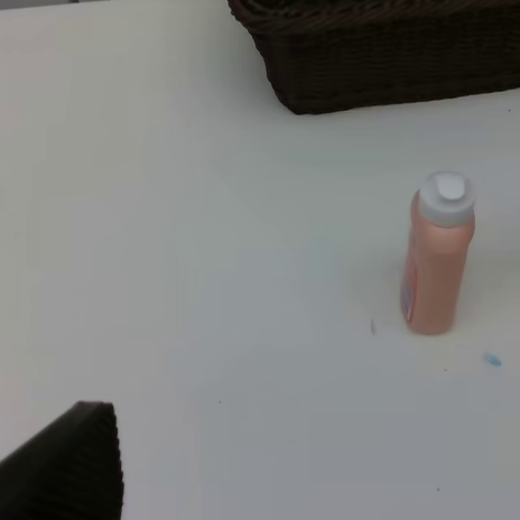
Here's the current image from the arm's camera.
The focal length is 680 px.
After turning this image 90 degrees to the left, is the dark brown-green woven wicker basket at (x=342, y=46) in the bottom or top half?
Top
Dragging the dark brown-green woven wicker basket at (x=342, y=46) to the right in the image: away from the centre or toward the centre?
Away from the centre
